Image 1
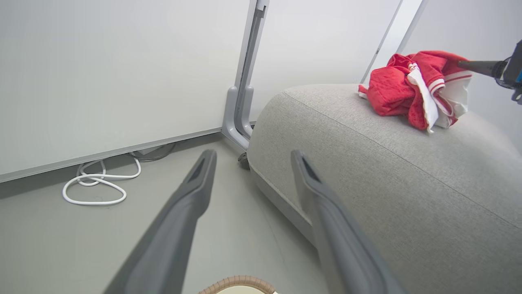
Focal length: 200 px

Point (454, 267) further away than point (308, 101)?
nope
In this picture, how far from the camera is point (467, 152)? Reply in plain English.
I'd say 321 mm.
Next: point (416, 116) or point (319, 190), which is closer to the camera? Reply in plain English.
Point (319, 190) is in front.
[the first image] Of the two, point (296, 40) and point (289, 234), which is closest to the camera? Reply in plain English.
Point (289, 234) sits closer.
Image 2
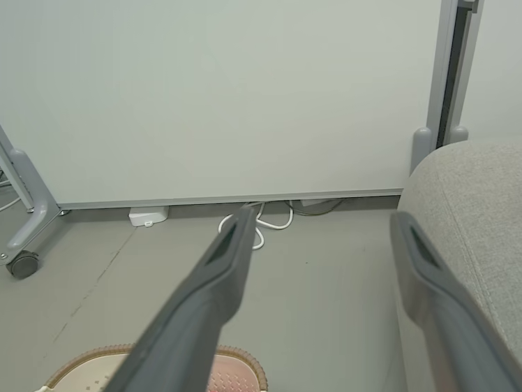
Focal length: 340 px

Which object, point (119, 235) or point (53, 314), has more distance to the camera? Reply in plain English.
Point (119, 235) is further away.
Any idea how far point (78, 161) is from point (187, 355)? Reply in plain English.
Estimated: 943 mm.
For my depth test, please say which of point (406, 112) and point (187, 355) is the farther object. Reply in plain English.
Point (406, 112) is the farther one.
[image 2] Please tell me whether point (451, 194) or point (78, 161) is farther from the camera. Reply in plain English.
Point (78, 161) is farther.
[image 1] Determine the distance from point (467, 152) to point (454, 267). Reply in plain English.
About 188 mm, straight-line.
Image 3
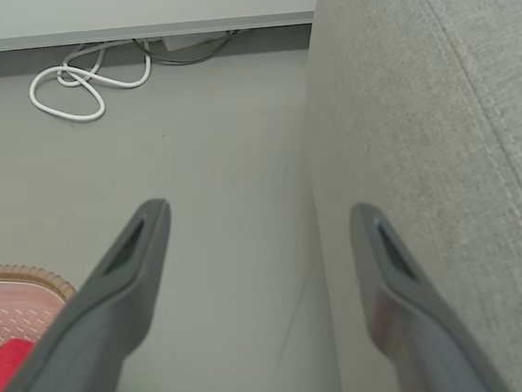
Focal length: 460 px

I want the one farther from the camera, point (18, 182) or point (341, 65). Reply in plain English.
Point (18, 182) lies farther out.
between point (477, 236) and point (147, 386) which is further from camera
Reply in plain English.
It's point (147, 386).
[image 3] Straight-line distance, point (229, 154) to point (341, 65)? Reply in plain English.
349 mm or so.
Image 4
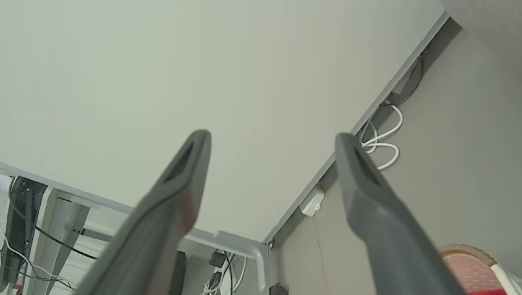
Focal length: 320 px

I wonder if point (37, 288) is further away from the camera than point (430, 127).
yep
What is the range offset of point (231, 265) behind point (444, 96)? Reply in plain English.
801 mm more distance.
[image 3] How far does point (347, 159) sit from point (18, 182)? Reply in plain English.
Best guess: 509 mm.
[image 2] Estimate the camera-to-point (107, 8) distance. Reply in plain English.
Its depth is about 679 mm.
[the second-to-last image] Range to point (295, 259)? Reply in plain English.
Its depth is about 523 mm.
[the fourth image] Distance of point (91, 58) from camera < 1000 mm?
yep
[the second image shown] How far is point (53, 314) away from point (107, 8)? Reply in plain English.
Somewhere around 620 mm.
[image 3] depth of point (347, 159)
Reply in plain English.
Approximately 272 mm.
